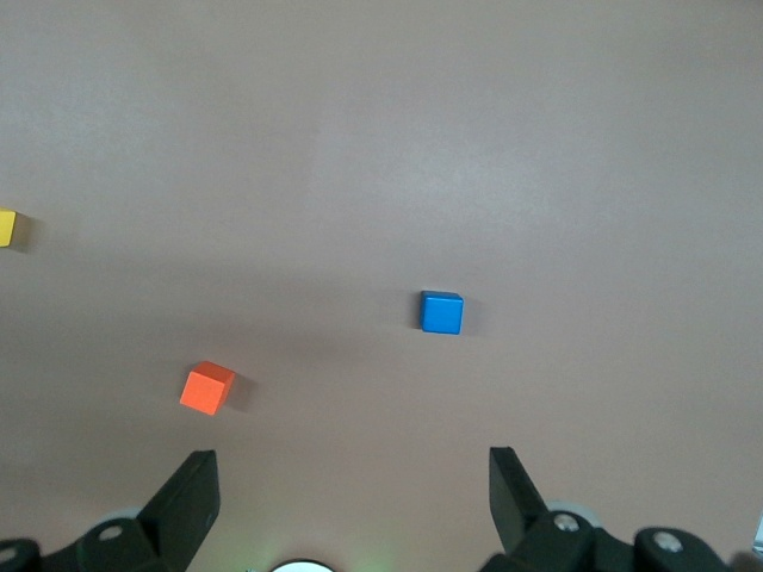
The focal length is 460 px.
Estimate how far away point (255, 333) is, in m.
0.659
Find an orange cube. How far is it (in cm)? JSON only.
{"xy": [206, 389], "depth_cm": 62.0}
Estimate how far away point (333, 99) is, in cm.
61.3
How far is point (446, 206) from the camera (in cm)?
63.6
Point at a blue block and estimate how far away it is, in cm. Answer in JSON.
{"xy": [441, 314], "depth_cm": 60.6}
